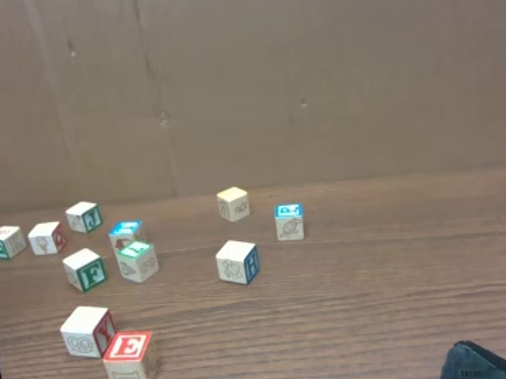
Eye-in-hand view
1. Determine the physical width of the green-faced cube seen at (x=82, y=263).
The real width of the green-faced cube seen at (x=82, y=263) is roughly 3.7 centimeters.
